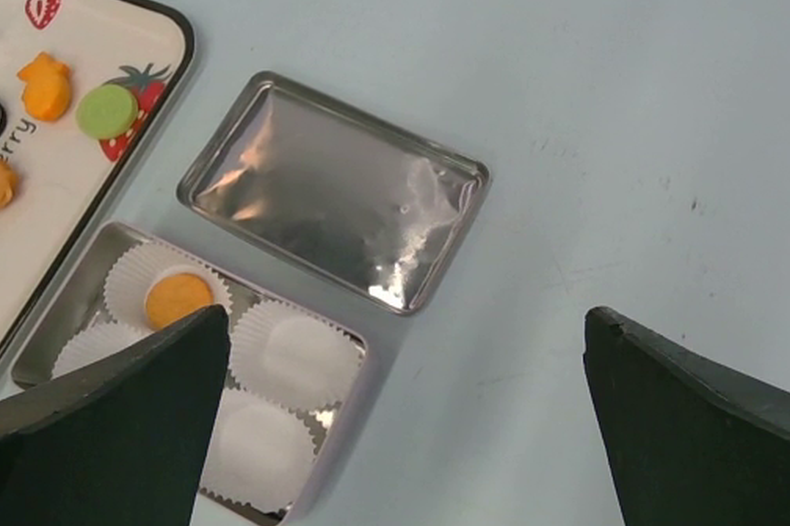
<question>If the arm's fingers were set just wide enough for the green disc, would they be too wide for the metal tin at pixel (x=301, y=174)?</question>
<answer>no</answer>
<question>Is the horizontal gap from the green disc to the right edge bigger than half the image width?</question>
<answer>yes</answer>
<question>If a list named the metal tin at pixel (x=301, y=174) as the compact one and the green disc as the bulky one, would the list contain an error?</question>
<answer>yes</answer>
